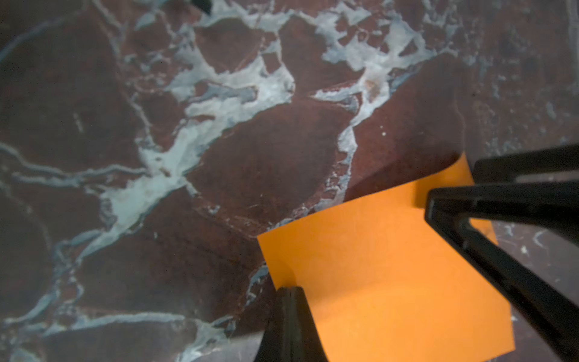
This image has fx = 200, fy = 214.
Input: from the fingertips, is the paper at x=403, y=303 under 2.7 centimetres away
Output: No.
